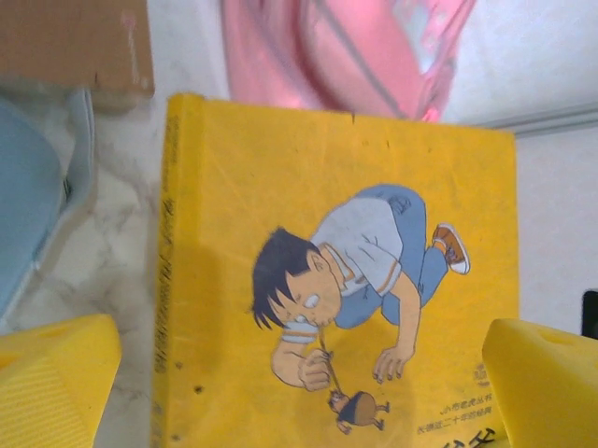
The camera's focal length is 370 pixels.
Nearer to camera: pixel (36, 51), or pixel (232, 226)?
That's pixel (232, 226).

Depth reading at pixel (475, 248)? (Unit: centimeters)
15.2 centimeters.

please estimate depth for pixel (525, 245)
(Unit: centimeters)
Approximately 69.4 centimeters.

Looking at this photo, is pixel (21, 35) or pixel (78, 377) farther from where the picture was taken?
Pixel (21, 35) is farther.

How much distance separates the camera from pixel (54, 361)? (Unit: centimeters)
7.2 centimeters from the camera.

